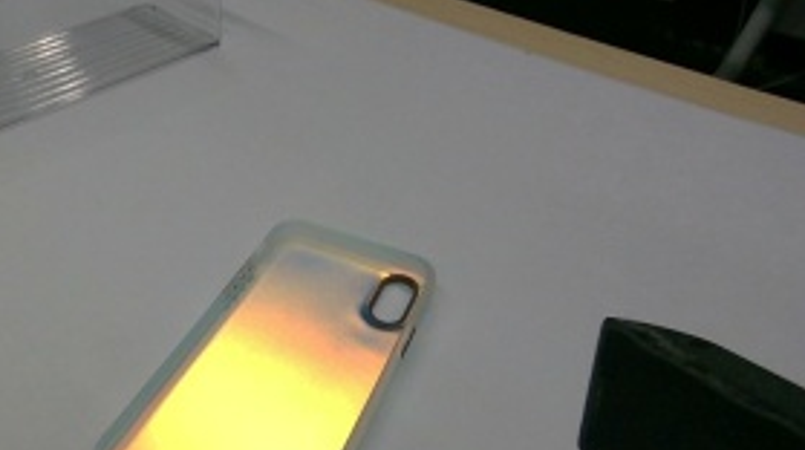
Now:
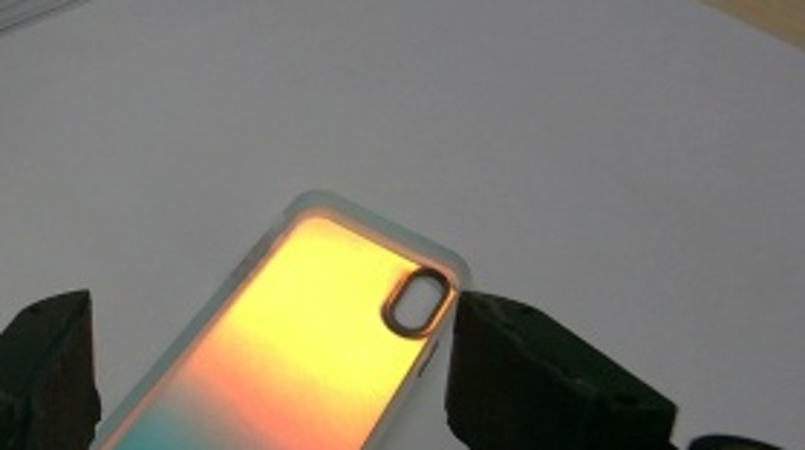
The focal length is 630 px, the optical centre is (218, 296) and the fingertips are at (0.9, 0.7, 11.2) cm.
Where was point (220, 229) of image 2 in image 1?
[209, 260]
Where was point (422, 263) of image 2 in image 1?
[392, 271]
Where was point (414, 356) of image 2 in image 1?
[393, 343]
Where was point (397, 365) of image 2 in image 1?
[379, 351]
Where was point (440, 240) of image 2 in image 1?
[405, 249]
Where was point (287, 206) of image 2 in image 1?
[265, 236]
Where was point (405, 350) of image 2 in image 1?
[385, 339]
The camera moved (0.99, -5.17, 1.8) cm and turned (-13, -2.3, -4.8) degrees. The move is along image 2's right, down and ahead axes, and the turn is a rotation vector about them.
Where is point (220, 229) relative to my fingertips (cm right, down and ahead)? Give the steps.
In image 1: (209, 260)
Lens distortion: small
Without the rotation = (209, 260) rotated by (13, 2.3, 4.8) degrees = (244, 113)
Disparity in y = 113 - 229 = -116 px
Pixels from centre = 113 - 296 = -183 px
Depth = (focal length × move down - pixels from centre × move ahead) / disparity = (630 × (-5.17) - (-183) × 1.8) / (-116) = (-3257.1 - (-329.4)) / (-116) = -2927.7 / (-116) = 25.2 cm
Right of the camera = (x - centre x) × depth / focal length = (220 - 218) × 25.2 / 630 = 0.1 cm
Down from the camera = (y - centre y) × depth / focal length = (229 - 296) × 25.2 / 630 = -2.7 cm
From the fingertips = (right, down, depth) - fingertips = (0.1, -2.7, 25.2) - (0.9, 0.7, 11.2) = (-0.8, -3.4, 14.0) cm
Between the fingers? no
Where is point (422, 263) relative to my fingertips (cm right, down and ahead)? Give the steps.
In image 1: (392, 271)
Lens distortion: small
Without the rotation = (392, 271) rotated by (13, 2.3, 4.8) degrees = (434, 140)
Disparity in y = 140 - 263 = -123 px
Pixels from centre = 140 - 296 = -156 px
Depth = (focal length × move down - pixels from centre × move ahead) / disparity = (630 × (-5.17) - (-156) × 1.8) / (-123) = (-3257.1 - (-280.8)) / (-123) = -2976.3 / (-123) = 24.2 cm
Right of the camera = (x - centre x) × depth / focal length = (422 - 218) × 24.2 / 630 = 7.8 cm
Down from the camera = (y - centre y) × depth / focal length = (263 - 296) × 24.2 / 630 = -1.3 cm
From the fingertips = (right, down, depth) - fingertips = (7.8, -1.3, 24.2) - (0.9, 0.7, 11.2) = (6.9, -2.0, 13.0) cm
Between the fingers? no
